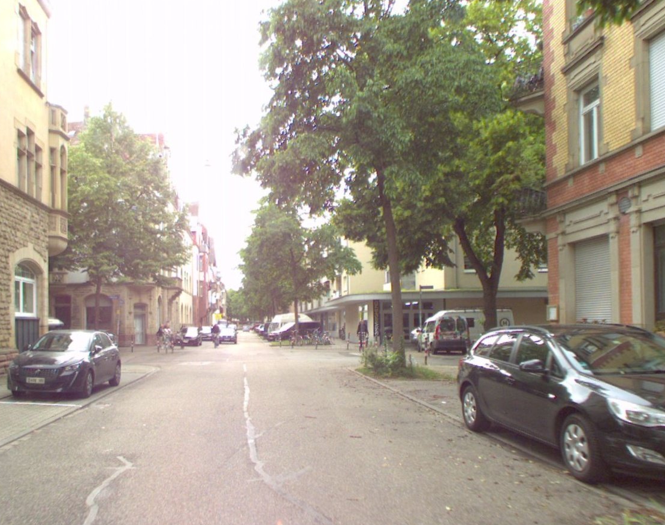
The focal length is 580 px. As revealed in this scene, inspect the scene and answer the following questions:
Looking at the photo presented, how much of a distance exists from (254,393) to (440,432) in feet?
16.8

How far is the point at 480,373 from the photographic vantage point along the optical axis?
27.2ft

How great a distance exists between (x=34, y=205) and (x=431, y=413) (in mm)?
13769

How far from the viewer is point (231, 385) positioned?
1379 centimetres

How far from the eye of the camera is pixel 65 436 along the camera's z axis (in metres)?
7.35

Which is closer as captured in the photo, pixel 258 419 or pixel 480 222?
pixel 258 419

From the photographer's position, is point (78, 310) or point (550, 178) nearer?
point (550, 178)

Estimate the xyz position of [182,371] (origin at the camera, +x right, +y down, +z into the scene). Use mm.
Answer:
(-5069, 3556, 18443)

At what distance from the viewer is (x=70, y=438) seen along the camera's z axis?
7286 mm

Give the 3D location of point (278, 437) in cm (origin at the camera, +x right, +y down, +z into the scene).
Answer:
(-77, 229, 752)

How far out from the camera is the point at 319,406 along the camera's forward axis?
10312 millimetres

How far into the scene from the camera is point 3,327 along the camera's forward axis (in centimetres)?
1436

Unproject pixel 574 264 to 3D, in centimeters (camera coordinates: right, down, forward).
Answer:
(592, 13, 1662)

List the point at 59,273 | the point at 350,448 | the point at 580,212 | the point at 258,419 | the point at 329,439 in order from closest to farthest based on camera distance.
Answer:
1. the point at 350,448
2. the point at 329,439
3. the point at 258,419
4. the point at 580,212
5. the point at 59,273

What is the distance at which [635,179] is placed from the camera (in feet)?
45.6

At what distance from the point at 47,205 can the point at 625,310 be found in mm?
16617

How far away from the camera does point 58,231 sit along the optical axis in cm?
1864

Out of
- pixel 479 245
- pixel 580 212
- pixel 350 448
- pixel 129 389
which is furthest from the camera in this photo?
pixel 479 245

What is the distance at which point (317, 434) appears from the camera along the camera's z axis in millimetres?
7714

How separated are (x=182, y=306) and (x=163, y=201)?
29041 mm

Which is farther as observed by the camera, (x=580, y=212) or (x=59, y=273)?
(x=59, y=273)

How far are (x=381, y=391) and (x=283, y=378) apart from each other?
3.50 meters

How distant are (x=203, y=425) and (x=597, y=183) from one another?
11454mm
